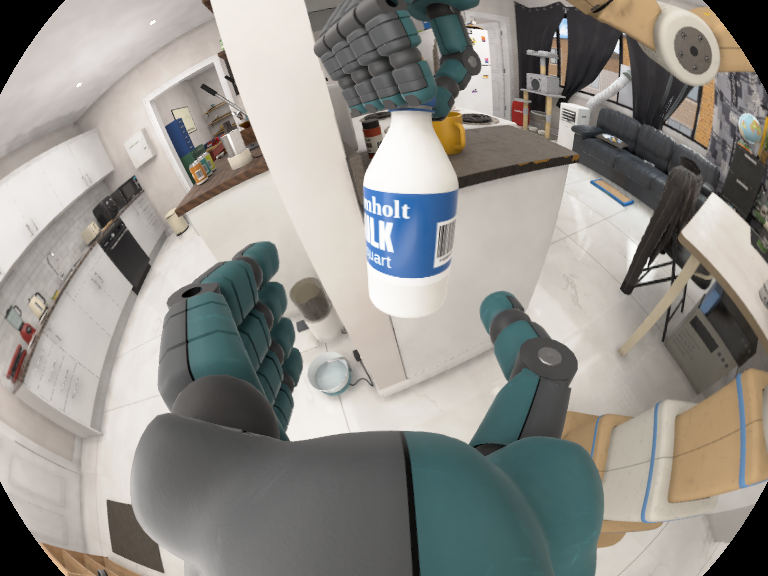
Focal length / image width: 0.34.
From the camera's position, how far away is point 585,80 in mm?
2033

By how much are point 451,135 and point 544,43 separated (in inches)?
177.53

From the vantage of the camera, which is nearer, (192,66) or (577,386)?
(577,386)

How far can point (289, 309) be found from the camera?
1475 millimetres

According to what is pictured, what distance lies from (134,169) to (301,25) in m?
4.280

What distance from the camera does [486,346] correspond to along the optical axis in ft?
3.658

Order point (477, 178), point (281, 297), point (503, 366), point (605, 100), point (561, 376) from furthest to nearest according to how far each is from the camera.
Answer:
point (605, 100) → point (477, 178) → point (281, 297) → point (503, 366) → point (561, 376)

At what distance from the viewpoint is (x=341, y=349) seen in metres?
1.308

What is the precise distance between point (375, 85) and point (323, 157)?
0.762 ft

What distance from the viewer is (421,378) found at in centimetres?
109.2

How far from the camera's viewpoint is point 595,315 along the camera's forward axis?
1117 millimetres

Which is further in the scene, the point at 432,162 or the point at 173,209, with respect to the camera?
the point at 173,209

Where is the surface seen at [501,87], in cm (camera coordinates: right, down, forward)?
(215.3, -367.3, 340.3)

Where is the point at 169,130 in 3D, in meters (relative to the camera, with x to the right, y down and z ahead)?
(-3.199, -2.349, 2.401)

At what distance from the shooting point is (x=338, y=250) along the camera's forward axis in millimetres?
499

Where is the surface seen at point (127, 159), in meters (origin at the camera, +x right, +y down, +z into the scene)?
(-3.695, -1.851, 2.068)

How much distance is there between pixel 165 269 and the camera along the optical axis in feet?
7.835

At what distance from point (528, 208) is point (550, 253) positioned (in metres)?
1.149

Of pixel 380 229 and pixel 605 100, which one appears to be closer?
pixel 380 229

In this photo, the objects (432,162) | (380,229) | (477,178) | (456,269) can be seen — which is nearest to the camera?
(432,162)

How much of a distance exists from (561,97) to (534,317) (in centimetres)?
372.6

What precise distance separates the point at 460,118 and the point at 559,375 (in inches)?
22.87

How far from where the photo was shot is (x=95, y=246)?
150.7 cm
